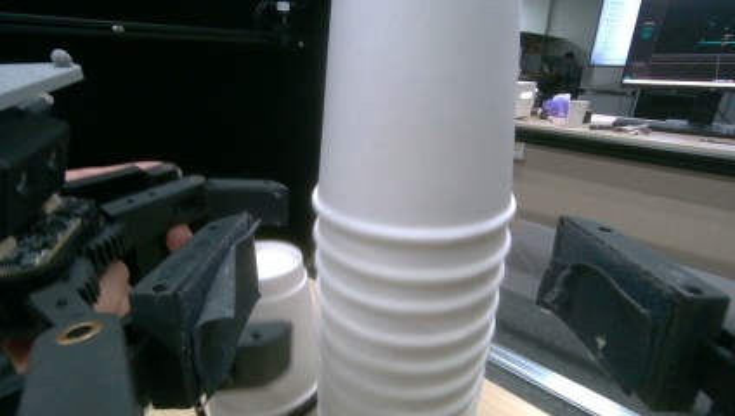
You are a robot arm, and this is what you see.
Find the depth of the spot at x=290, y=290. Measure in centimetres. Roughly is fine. 24 centimetres
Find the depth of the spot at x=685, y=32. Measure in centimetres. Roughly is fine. 136 centimetres
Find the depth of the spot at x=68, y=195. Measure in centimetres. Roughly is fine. 16 centimetres
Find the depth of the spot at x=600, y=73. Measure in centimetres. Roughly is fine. 350 centimetres
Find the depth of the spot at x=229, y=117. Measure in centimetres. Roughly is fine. 125 centimetres
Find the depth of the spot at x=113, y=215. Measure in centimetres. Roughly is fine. 15 centimetres
